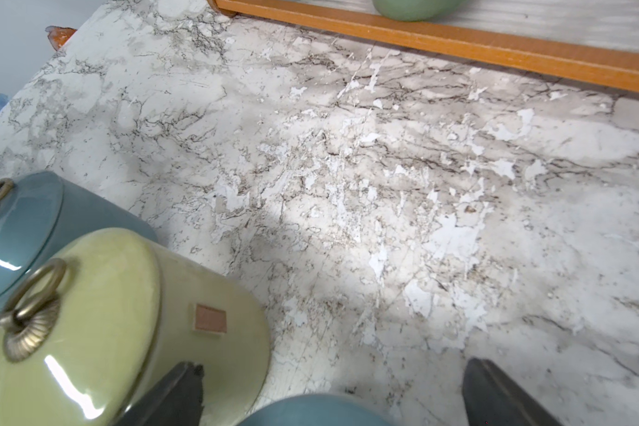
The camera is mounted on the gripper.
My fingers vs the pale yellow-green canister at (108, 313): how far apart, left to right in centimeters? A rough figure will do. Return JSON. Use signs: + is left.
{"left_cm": 7}
